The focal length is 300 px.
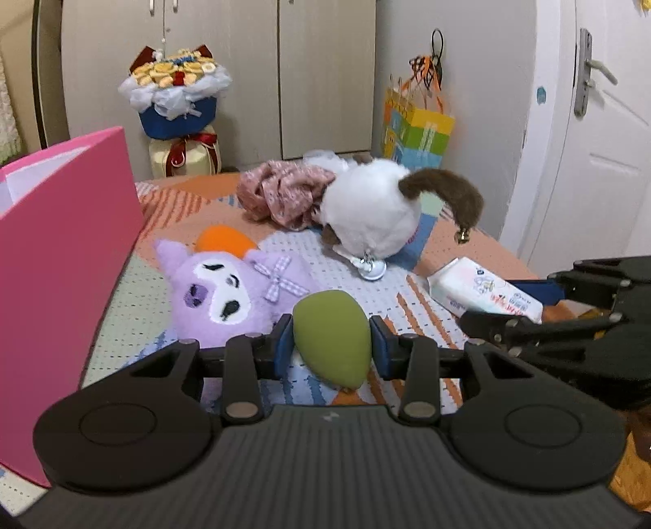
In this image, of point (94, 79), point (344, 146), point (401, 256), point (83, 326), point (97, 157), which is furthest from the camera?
point (344, 146)

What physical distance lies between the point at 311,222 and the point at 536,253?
0.666 metres

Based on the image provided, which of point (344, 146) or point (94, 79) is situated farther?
point (344, 146)

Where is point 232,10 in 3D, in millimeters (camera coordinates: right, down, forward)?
(-282, -703, 651)

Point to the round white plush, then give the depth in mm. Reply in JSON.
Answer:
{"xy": [368, 215], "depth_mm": 199}

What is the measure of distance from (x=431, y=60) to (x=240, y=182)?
65.1cm

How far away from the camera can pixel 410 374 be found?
7.8 centimetres

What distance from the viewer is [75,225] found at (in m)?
0.150

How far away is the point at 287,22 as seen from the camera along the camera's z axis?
733mm

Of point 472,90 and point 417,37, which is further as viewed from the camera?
point 417,37

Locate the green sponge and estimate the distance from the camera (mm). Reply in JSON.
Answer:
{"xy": [332, 335], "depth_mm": 135}

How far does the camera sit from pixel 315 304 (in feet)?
0.469

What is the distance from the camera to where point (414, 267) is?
0.247 m

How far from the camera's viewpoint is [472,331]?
167 mm

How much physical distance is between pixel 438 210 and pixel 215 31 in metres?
0.815

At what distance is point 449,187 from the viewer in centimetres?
16.4

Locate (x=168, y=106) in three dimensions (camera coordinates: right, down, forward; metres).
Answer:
(-0.333, -0.301, 0.518)

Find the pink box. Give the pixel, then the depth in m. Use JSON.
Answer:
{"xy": [68, 252], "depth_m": 0.140}

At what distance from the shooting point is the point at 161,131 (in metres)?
0.574

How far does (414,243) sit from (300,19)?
862 millimetres
